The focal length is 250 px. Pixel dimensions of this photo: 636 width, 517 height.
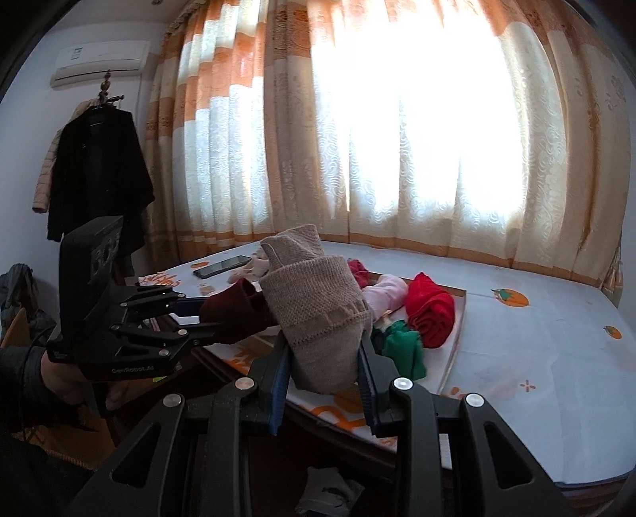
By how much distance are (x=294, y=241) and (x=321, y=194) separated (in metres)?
0.66

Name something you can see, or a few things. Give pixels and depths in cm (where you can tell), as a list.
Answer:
- beige roll (322, 318): 10.0 cm
- table (537, 358)

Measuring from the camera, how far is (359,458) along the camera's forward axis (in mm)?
150

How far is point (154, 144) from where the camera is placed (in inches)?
46.34

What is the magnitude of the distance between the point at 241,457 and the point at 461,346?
11.19 inches

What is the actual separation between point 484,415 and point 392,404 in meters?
0.03

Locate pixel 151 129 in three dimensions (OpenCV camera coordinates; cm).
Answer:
(-111.8, -94.3, 113.0)

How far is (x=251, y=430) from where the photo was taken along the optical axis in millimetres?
62

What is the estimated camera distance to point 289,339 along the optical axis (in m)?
0.10

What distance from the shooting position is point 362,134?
565 millimetres

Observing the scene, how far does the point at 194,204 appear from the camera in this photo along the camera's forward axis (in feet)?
3.71

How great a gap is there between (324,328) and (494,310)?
35.2 cm

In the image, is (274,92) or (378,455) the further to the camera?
(274,92)

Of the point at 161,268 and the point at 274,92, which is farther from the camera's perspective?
the point at 161,268

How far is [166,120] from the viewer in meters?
1.13

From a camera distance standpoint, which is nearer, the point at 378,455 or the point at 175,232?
the point at 378,455

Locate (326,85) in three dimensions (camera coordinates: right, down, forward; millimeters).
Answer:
(17, -530, 548)

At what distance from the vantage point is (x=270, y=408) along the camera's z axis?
6.8 cm
